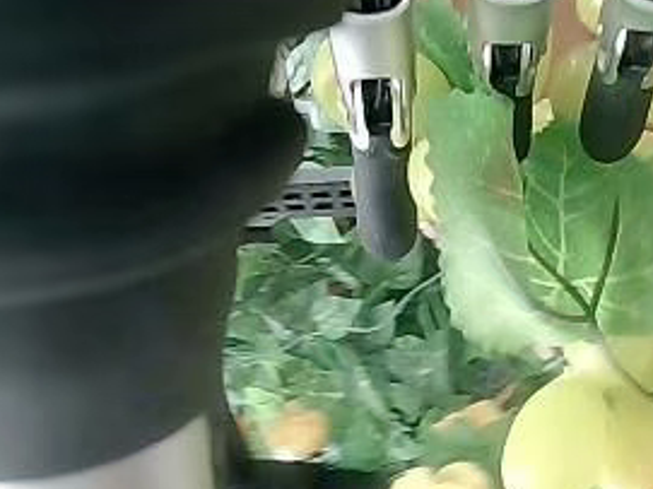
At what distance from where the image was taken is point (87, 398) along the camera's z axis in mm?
62

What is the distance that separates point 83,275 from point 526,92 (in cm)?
11.8

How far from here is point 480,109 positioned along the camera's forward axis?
5.99 inches

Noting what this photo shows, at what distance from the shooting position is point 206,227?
2.35 inches

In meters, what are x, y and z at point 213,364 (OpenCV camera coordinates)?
(-0.010, 0.011, 0.071)

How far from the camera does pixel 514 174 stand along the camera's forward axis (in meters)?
0.147

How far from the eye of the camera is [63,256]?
0.055m

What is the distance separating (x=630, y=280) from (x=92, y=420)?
4.32 inches

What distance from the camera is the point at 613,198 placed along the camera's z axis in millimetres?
145

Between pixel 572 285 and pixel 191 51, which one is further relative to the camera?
pixel 572 285

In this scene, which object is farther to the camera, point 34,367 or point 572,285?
point 572,285

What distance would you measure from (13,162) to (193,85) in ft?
0.043

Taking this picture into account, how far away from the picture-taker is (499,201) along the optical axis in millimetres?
144

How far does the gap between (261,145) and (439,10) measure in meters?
0.120

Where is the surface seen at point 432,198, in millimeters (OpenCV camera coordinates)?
(21, -9, 153)

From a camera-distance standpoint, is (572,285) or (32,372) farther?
(572,285)

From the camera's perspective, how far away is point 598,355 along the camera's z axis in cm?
14.4

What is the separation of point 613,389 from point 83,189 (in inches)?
4.78

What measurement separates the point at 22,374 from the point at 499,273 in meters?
0.100

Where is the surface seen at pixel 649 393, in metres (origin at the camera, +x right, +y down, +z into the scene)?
(0.065, 0.030, 0.146)

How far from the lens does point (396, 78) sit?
144mm
